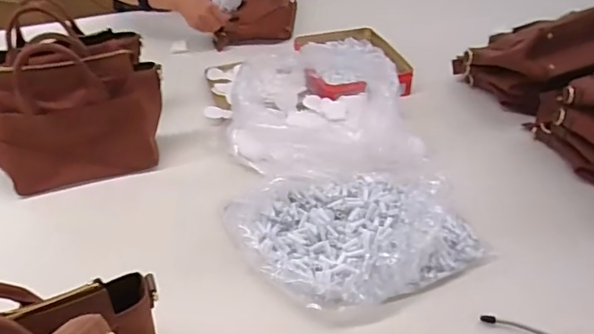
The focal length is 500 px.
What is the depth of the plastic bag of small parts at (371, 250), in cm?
73.2
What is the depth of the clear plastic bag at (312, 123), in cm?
93.6
